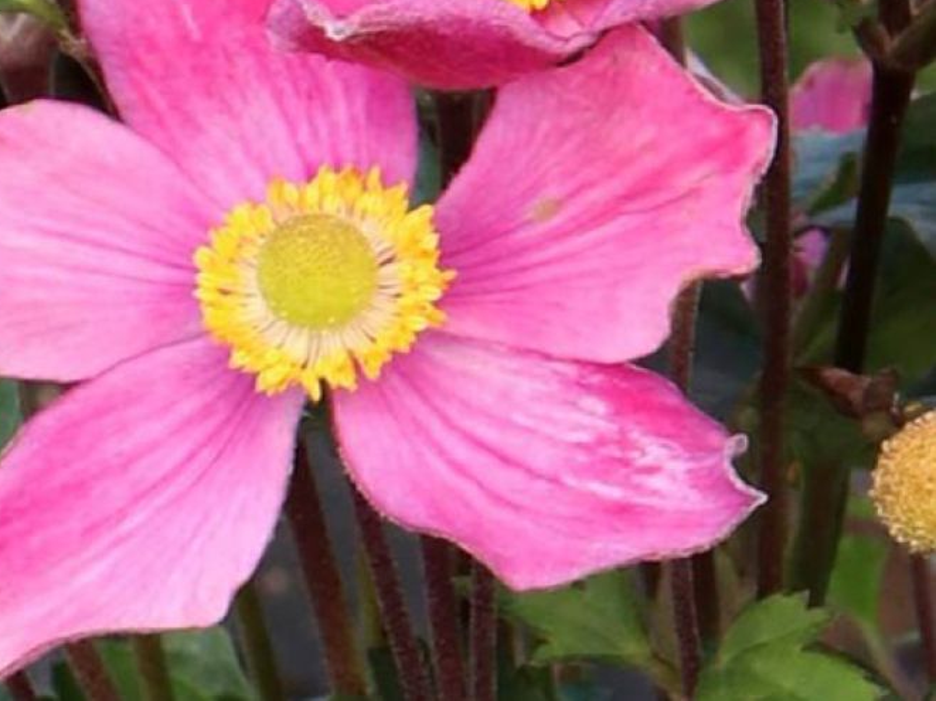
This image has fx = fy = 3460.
Question: Which has more distance from the camera: pixel x=928, y=112 or the yellow stamen ring at x=322, y=279?
1) pixel x=928, y=112
2) the yellow stamen ring at x=322, y=279
Answer: 1)

Question: Which one is more distant from the lens: pixel x=24, y=70 or the pink anemone flower at x=300, y=293?
1) pixel x=24, y=70
2) the pink anemone flower at x=300, y=293
Answer: 1)

Question: What's the distance to the pink petal at x=538, y=459 from the camera position?
1) 4.8 inches
2) 10.2 inches
3) 14.7 inches
4) 7.0 inches
Answer: 2)

Question: How much distance lies between the pink petal at x=538, y=459 and the yellow stamen ring at x=322, y=279, point to point?
1) 1.4 inches
2) 3.7 inches
3) 0.9 inches
4) 2.3 inches
Answer: 3)

Question: What is the distance between the camera and pixel x=249, y=289?
1) 20.2 inches
2) 10.6 inches
Answer: 2)

Question: Please report the distance between the lens and pixel x=289, y=272.
1) 20.7 inches
2) 40.5 inches
3) 10.5 inches
Answer: 3)

